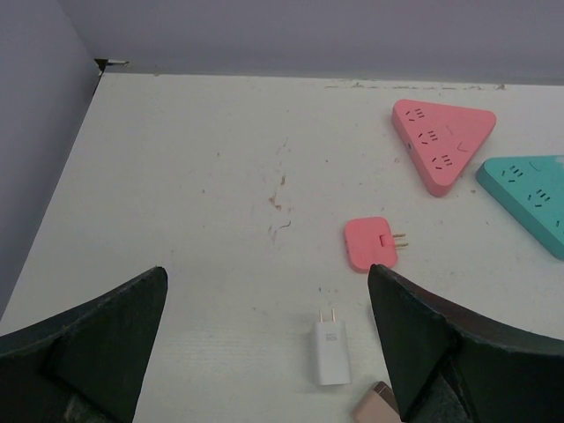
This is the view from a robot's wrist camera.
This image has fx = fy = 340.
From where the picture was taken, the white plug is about 32.2 cm away.
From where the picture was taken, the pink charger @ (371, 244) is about 40.4 cm away.
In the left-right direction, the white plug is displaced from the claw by 4.8 cm to the right.
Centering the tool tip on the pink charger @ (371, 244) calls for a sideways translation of 10.8 cm to the right.
